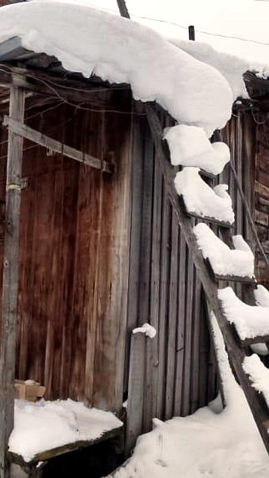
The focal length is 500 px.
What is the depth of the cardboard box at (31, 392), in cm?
552.3
